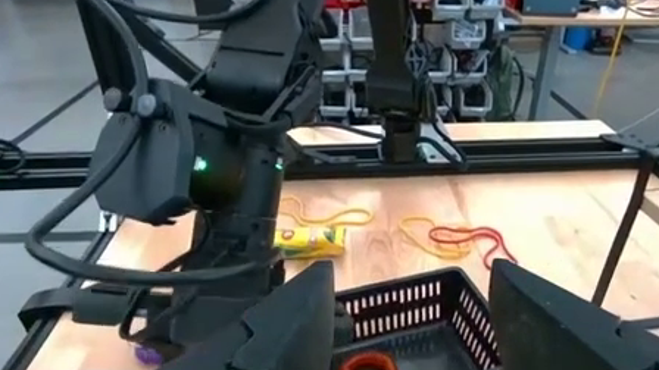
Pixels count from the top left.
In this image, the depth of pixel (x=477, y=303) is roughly 37.8 centimeters.
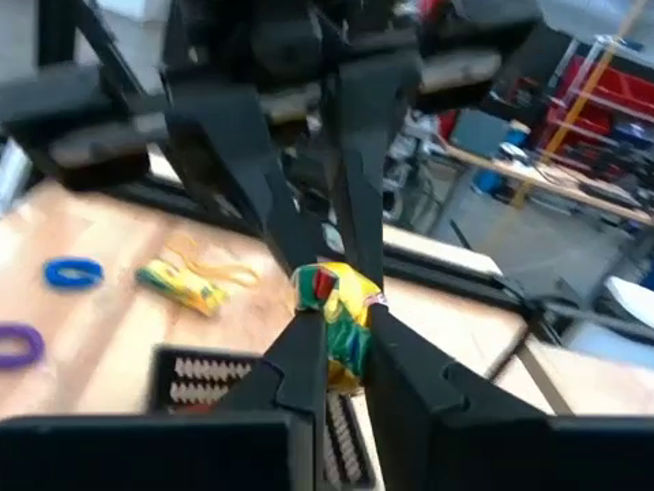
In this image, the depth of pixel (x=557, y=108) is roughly 413.4 centimeters.
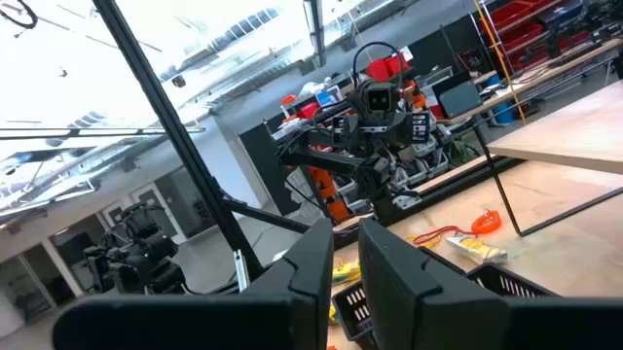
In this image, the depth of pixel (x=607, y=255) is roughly 35.3 centimeters.
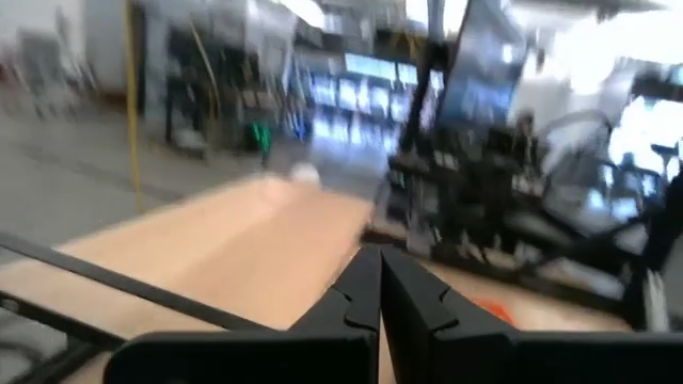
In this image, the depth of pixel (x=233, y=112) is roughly 400.6 centimeters.
